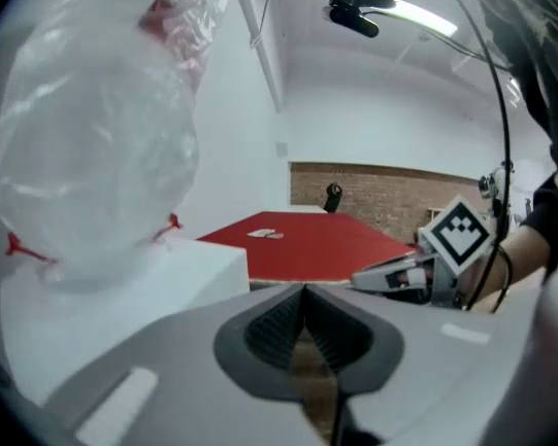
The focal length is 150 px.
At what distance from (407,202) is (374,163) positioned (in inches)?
35.63

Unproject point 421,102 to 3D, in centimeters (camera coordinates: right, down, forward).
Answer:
(221.6, -189.1, 142.0)

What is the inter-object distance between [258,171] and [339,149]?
4.240 feet

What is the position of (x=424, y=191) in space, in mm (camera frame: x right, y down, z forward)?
(2372, -481, 1880)

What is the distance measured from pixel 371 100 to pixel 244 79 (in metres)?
1.962

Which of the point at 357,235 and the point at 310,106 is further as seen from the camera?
the point at 310,106

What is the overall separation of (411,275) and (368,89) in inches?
105.16

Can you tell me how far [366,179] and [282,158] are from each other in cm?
127.9

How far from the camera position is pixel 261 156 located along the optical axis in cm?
128.4

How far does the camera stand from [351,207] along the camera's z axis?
214.0 centimetres

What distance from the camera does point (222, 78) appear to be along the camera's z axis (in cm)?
52.1

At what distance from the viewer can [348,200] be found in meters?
2.124

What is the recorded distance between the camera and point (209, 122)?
0.530 metres

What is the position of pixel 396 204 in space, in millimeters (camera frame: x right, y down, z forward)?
(1828, -261, 2017)

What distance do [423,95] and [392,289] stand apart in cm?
325.4

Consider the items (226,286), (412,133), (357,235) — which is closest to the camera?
(226,286)

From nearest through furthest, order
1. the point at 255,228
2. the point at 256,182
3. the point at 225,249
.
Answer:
the point at 225,249, the point at 255,228, the point at 256,182

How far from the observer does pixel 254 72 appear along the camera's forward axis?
825 millimetres

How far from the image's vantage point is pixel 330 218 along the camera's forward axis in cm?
103.0

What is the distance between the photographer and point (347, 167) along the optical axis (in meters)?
2.016

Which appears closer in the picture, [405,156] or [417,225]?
[405,156]

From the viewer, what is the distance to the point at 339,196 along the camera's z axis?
62.27 inches

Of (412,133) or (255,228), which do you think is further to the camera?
(412,133)
